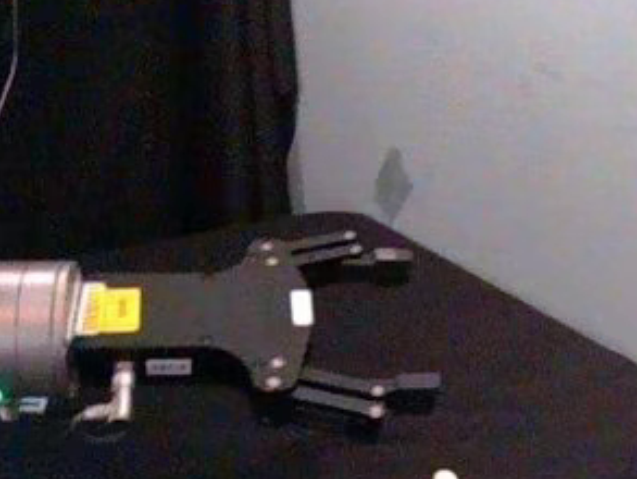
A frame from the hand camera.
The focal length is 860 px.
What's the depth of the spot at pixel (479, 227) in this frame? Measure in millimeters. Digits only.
719
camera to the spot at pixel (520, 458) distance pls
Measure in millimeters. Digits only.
474
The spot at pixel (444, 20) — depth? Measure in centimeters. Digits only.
70.8
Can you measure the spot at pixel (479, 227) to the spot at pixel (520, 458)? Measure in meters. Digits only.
0.281
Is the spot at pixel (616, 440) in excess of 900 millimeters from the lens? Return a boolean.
False
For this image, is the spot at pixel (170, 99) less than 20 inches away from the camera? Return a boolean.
False
